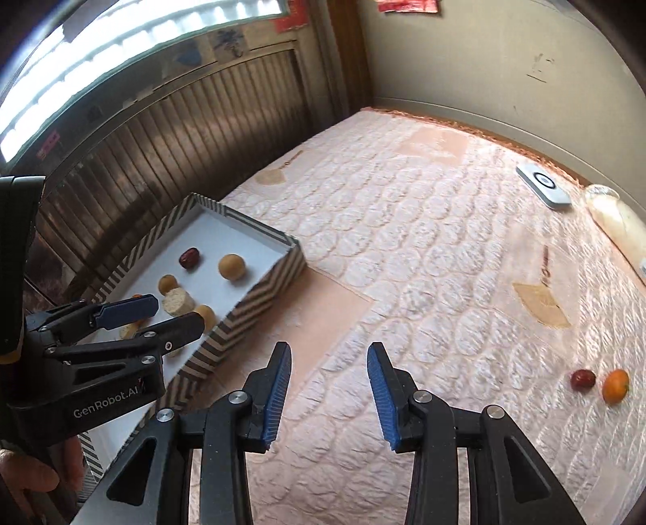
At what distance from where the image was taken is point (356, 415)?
156 millimetres

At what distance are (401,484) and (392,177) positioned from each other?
0.328m

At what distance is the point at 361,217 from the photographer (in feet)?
0.857

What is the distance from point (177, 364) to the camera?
0.657 ft

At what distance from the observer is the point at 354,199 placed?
0.285 meters

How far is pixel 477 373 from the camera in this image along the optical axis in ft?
0.497

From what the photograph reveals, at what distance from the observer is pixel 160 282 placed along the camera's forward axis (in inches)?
9.32

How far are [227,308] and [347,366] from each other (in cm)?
12.5

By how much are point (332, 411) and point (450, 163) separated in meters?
0.351

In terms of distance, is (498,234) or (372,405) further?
(498,234)

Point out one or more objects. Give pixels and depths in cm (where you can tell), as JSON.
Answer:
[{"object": "pink quilted mattress", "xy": [423, 242], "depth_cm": 22.7}, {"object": "dark slatted panel", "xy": [181, 132], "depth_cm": 32.4}, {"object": "pale bottle", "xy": [617, 225]}, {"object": "small orange", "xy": [615, 386]}, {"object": "loose red date", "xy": [583, 380]}]

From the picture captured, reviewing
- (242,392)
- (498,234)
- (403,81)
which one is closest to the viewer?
(242,392)

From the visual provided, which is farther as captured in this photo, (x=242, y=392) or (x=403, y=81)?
(x=403, y=81)

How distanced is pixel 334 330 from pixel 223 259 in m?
0.128

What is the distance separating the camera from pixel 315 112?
52.8 cm

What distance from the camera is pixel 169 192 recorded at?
1.200 ft

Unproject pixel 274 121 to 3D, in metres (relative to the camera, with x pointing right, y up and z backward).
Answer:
(-0.114, 0.375, -0.467)

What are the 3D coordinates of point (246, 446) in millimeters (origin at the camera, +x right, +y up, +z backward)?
(-24, -49, -63)
